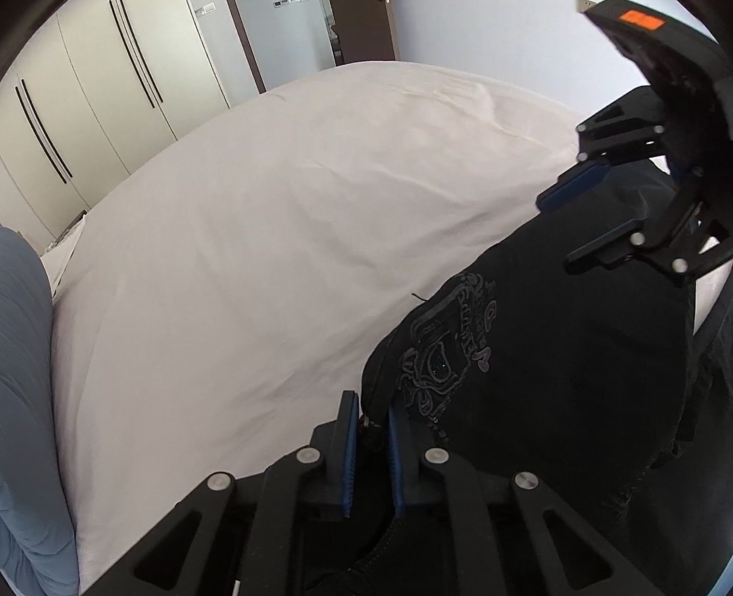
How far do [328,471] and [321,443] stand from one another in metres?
0.014

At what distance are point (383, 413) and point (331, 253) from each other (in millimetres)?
197

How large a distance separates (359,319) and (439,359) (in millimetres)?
108

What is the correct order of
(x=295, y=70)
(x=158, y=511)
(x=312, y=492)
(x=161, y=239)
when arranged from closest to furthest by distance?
(x=312, y=492)
(x=158, y=511)
(x=161, y=239)
(x=295, y=70)

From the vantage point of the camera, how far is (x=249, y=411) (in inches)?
7.64

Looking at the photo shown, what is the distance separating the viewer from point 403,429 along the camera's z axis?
8.6 cm

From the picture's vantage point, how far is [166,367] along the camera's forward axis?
0.230 meters

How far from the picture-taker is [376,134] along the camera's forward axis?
414 millimetres

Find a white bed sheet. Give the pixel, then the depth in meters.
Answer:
(251, 228), 0.323 meters

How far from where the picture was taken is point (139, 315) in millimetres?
280

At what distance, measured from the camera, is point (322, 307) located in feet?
0.783

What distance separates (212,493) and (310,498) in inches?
0.98

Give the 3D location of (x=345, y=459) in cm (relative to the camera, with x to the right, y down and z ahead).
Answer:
(-0.6, 4.4, 7.3)

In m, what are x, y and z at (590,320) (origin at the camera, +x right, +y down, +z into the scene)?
(0.165, 0.013, 0.173)

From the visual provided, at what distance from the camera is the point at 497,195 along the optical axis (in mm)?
290

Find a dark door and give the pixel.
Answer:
(362, 22)

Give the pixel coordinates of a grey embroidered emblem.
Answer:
[444, 339]

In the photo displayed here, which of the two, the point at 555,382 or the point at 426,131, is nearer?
the point at 555,382

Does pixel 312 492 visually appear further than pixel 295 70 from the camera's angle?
No

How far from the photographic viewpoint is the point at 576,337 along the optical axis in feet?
0.555
